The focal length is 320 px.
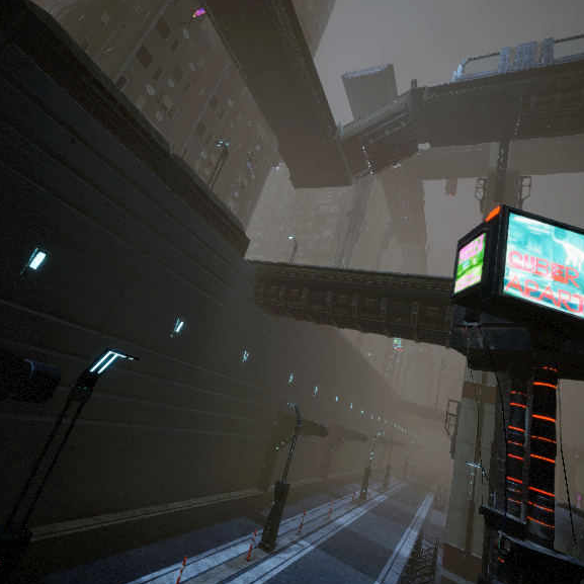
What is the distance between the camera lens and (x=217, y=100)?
2745 centimetres

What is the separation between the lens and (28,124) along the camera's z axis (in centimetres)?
846

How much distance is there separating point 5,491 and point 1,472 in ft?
2.11

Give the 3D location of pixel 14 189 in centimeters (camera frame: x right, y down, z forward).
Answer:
(-735, -272, 839)

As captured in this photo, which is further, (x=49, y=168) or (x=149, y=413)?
(x=149, y=413)

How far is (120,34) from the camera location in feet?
72.3

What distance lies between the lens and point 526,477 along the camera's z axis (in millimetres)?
10950

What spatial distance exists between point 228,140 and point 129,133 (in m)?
22.1

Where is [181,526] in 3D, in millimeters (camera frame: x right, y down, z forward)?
(-4380, 9286, 13098)

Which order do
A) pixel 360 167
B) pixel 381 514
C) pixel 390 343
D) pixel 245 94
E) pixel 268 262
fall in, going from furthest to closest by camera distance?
pixel 390 343
pixel 245 94
pixel 360 167
pixel 381 514
pixel 268 262

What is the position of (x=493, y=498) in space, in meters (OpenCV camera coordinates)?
(6.78, 6.94, 11.26)

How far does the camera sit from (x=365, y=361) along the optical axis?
1708 inches

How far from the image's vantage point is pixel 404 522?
25072 millimetres

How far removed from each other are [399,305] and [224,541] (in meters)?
12.0

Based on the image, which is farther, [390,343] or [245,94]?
[390,343]

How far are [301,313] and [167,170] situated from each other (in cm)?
949

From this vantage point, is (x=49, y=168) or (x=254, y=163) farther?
(x=254, y=163)

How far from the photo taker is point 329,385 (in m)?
31.7

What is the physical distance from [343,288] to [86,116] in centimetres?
1195

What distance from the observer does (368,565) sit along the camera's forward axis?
1540 centimetres

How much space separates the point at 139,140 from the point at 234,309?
8869 millimetres

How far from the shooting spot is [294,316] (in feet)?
61.4

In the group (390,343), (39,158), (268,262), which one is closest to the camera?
(39,158)
